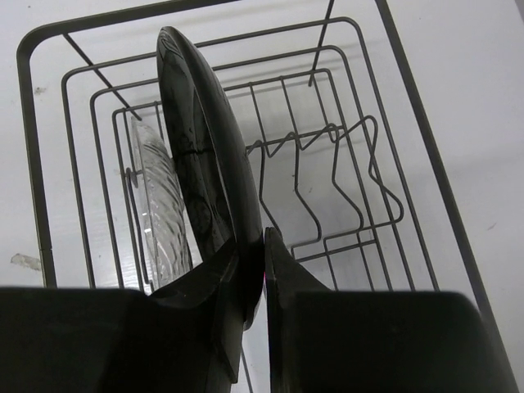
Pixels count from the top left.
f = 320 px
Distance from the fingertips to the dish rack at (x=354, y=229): 7.0 inches.
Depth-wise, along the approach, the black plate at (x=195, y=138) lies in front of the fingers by 2.4 inches.
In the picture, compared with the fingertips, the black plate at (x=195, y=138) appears higher.
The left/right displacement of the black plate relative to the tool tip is 1.5 inches left.
